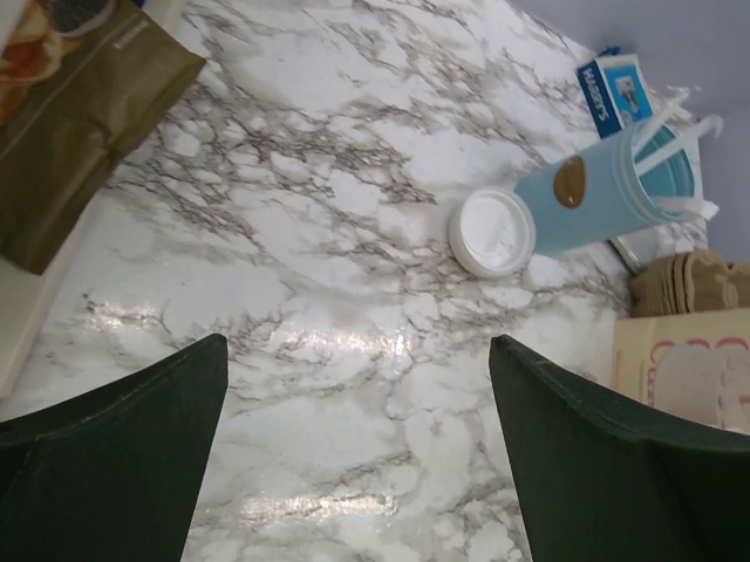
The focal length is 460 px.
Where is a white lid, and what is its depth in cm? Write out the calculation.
Location: (493, 231)
Edge pixels: (492, 190), (492, 276)
Span in the image = 276 - 190 = 86 px
Physical span ≈ 9.4 cm
Depth = focal length · physical span / span in the image = 460 · 9.4 / 86 = 50.3 cm
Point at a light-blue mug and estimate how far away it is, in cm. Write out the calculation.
Location: (590, 198)
Edge pixels: (594, 146), (618, 234)
Span in the image = √((618 - 594)² + (234 - 146)²) = 91 px
Physical span ≈ 9.5 cm
Depth = focal length · physical span / span in the image = 460 · 9.5 / 91 = 48.0 cm
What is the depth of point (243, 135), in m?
0.41
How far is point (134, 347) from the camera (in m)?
0.34
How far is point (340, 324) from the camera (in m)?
0.42
